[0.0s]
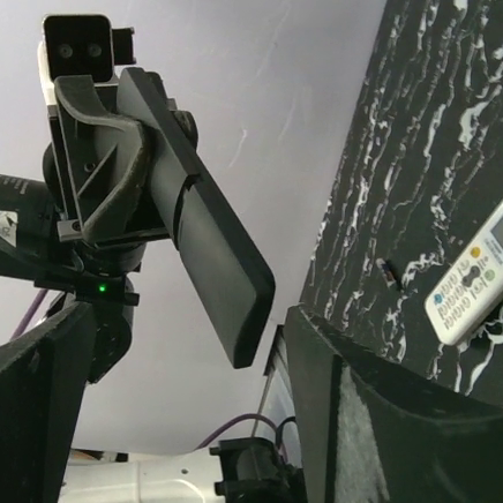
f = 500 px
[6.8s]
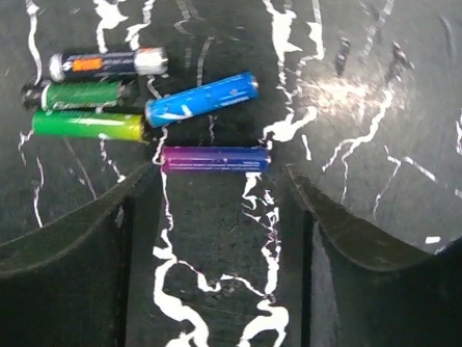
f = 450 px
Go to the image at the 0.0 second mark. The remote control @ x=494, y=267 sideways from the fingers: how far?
Right by 21.3 cm

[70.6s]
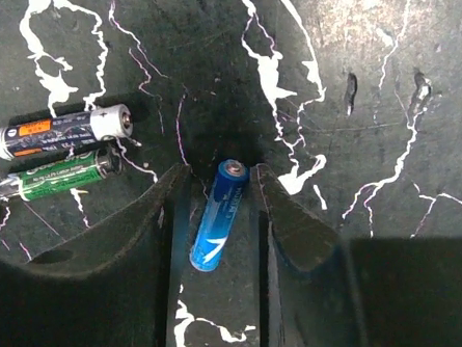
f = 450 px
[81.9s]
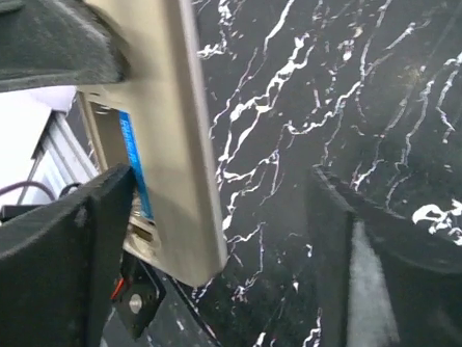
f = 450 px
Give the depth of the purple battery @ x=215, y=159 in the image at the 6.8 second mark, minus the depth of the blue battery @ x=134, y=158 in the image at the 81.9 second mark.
3.9 cm

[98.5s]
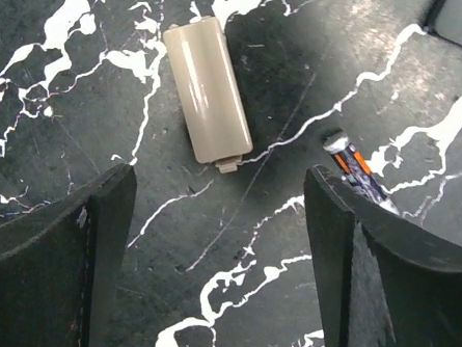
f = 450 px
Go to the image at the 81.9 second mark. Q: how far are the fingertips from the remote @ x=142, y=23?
5.7 cm

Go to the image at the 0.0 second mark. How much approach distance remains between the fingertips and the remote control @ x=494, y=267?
13.9 cm

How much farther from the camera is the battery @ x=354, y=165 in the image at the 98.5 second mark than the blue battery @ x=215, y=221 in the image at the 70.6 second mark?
2.8 cm

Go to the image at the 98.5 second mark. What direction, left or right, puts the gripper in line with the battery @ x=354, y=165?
Right

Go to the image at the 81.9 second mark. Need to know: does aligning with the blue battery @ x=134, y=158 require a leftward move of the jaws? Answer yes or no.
Yes

